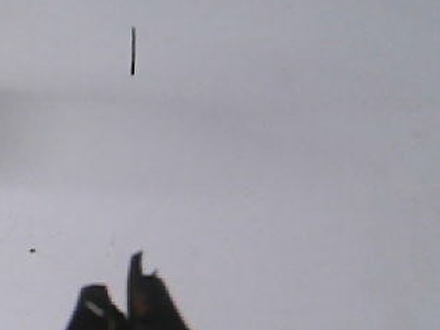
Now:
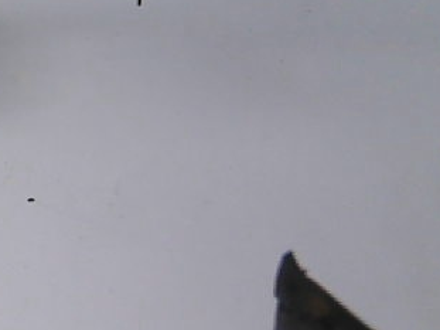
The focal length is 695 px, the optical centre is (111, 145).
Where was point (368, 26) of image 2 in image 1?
[340, 94]
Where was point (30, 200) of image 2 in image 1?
[31, 251]
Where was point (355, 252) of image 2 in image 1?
[332, 301]
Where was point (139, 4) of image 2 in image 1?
[132, 74]
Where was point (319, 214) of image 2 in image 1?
[297, 265]
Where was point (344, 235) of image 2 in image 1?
[321, 285]
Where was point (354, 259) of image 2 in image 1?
[331, 308]
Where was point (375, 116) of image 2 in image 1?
[348, 176]
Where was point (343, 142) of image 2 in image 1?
[318, 199]
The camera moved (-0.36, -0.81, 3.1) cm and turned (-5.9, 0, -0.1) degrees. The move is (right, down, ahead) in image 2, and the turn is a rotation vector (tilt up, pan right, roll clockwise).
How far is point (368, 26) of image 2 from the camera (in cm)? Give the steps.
Same point in image 1: (340, 94)
Lens distortion: small
Corrected for the turn = (340, 94) rotated by (5.9, 0, 0.1) degrees = (343, 22)
Parallax in x = 343 − 368 = -25 px
Pixels from centre = 343 − 111 = 232 px
Depth = (focal length × move right − pixels from centre × move ahead) / parallax = (695 × (-0.36) − 232 × 3.1) / (-25) = (-250.2 − 719.2) / (-25) = -969.4 / (-25) = 38.8 cm
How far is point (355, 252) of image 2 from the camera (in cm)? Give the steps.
Same point in image 1: (332, 301)
Lens distortion: small
Corrected for the turn = (332, 301) rotated by (5.9, 0, 0.1) degrees = (328, 228)
Parallax in x = 328 − 355 = -27 px
Pixels from centre = 328 − 111 = 217 px
Depth = (focal length × move right − pixels from centre × move ahead) / parallax = (695 × (-0.36) − 217 × 3.1) / (-27) = (-250.2 − 672.7) / (-27) = -922.9 / (-27) = 34.2 cm
